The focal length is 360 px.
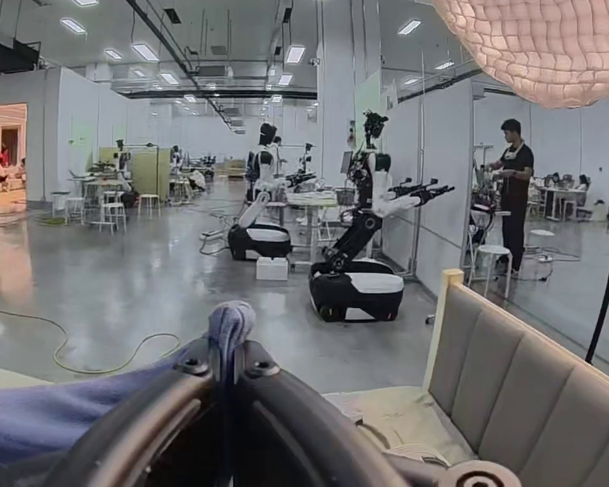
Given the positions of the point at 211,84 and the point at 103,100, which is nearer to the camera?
the point at 103,100

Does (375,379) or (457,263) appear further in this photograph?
(457,263)

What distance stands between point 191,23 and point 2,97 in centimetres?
468.2

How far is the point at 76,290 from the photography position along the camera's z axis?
2721 mm

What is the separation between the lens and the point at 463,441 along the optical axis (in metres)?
0.828

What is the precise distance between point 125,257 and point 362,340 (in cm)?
287.8

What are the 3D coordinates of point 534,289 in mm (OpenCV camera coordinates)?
(2497, 572, 3443)

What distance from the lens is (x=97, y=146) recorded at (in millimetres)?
6566

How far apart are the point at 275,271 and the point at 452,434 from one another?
277.8 cm

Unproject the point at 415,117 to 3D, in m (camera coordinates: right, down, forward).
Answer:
(1.144, -1.200, 3.356)

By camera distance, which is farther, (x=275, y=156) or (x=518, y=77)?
(x=275, y=156)

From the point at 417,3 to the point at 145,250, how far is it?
284.52 inches

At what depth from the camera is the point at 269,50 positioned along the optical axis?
7.242m

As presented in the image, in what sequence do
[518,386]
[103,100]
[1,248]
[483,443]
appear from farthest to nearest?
[103,100] > [1,248] > [483,443] > [518,386]

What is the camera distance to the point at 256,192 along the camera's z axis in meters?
4.021

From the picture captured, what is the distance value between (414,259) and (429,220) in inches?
20.96

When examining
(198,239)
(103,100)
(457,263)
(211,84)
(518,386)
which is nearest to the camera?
(518,386)

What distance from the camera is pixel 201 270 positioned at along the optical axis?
3.660m

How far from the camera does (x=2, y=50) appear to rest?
4113 millimetres

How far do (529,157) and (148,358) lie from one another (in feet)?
13.498

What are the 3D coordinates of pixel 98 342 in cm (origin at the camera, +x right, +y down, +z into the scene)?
(-126.6, 68.1, 198.7)

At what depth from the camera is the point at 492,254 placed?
3132mm

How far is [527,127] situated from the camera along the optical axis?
872.5cm
